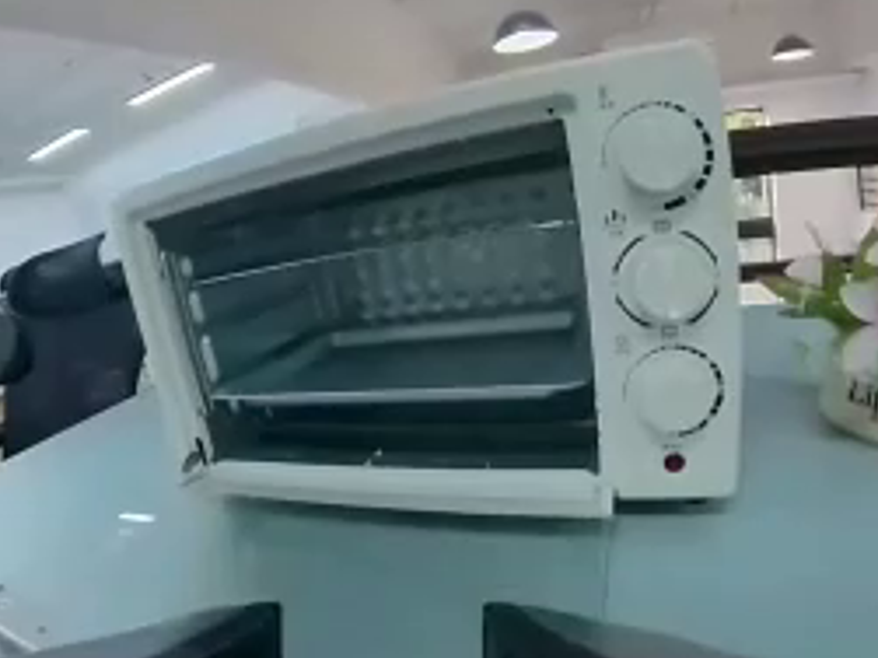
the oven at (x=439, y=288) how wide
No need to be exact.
255 mm
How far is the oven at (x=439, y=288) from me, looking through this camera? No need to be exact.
570 mm
